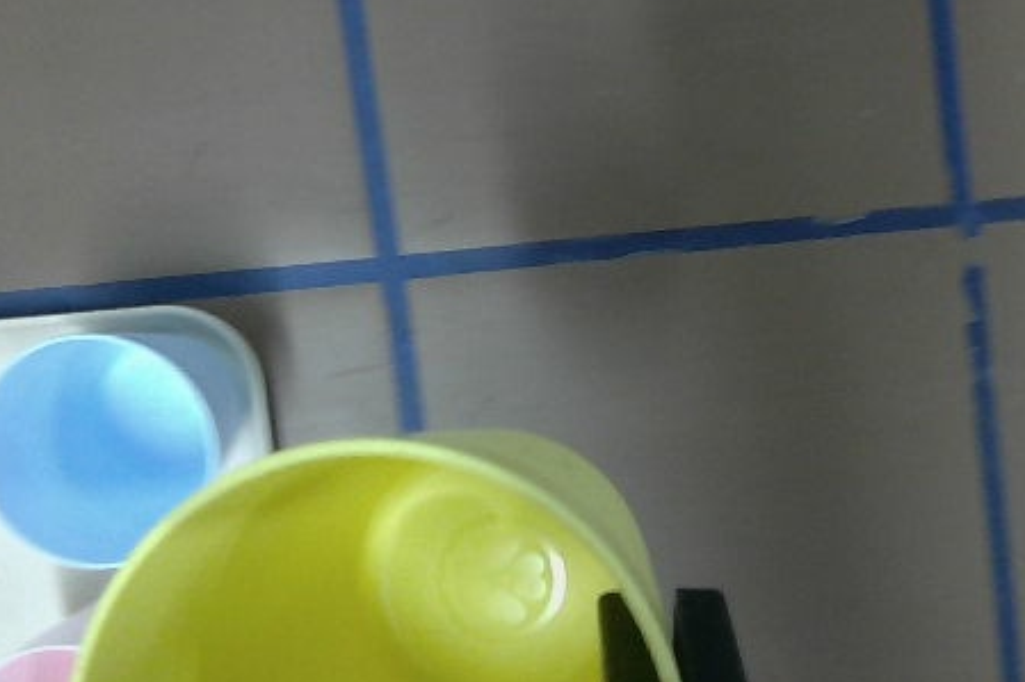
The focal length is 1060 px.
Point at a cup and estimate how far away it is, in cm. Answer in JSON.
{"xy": [357, 603], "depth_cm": 20.1}
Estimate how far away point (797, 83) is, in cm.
43.8
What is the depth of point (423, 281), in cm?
43.1
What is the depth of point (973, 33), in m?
0.442
